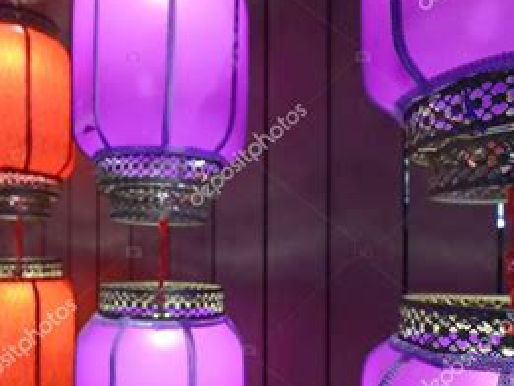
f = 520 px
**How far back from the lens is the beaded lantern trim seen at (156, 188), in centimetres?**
Maybe 78.5 centimetres.

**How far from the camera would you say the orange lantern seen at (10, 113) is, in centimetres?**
It's 100.6 centimetres away.

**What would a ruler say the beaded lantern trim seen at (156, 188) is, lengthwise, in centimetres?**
About 17.3 centimetres.

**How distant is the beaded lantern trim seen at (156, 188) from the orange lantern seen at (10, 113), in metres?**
~0.406 metres

